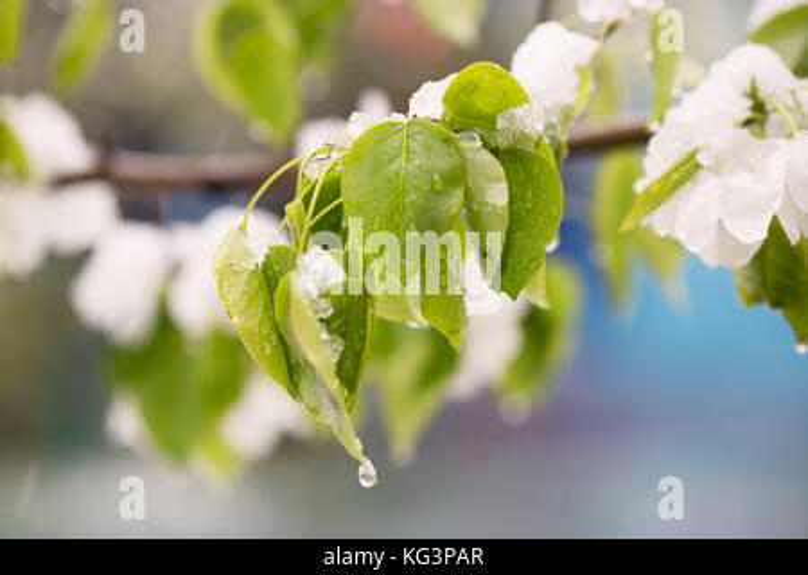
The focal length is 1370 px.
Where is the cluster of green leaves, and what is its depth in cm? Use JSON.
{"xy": [394, 207], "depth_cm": 29.3}
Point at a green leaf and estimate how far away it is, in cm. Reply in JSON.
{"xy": [408, 196], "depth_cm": 29.4}
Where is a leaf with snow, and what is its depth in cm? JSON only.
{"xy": [320, 356], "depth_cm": 28.0}
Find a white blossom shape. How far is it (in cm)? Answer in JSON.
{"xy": [552, 69], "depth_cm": 35.5}
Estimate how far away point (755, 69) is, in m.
0.365
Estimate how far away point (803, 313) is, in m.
0.356
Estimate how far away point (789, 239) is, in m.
0.342
